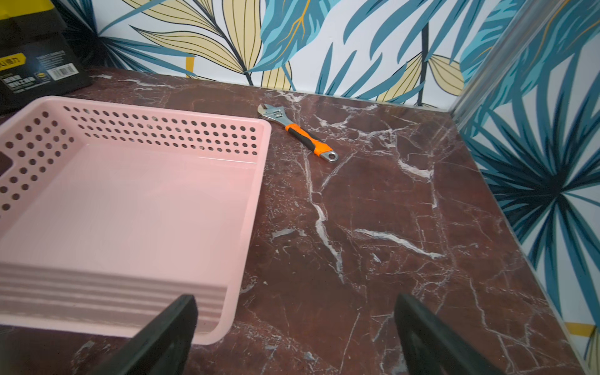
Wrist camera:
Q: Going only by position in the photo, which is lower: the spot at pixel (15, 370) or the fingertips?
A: the spot at pixel (15, 370)
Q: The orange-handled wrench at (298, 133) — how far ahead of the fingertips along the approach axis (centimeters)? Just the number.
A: 34.4
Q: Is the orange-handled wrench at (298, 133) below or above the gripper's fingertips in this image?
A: above
